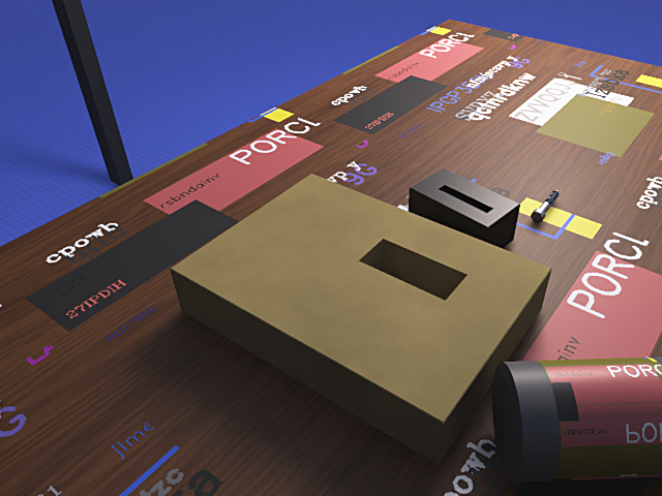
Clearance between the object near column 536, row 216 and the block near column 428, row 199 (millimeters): 28
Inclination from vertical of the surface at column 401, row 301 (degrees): 90
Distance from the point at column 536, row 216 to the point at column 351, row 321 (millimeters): 187
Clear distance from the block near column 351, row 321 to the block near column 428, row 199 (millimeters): 17
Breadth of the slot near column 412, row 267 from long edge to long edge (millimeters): 25
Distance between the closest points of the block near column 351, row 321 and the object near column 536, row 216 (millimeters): 81
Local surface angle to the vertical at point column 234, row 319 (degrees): 0
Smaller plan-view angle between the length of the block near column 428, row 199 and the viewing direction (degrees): 41
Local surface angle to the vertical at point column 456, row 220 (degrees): 0
